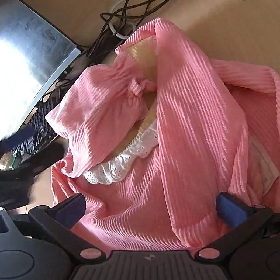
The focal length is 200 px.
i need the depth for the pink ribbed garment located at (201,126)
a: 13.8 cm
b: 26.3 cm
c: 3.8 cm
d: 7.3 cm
a: 13.8 cm

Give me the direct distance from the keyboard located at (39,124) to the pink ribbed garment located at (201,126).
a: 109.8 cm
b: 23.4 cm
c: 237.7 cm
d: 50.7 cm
d: 50.7 cm

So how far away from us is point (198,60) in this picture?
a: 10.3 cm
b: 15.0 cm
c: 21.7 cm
b: 15.0 cm

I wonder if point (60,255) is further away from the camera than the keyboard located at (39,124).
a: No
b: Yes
a: No

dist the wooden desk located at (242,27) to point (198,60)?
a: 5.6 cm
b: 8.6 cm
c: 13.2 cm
c: 13.2 cm

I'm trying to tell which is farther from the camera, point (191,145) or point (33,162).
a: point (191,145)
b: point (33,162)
b: point (33,162)

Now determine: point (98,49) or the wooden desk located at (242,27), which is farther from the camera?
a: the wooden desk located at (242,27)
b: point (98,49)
b: point (98,49)

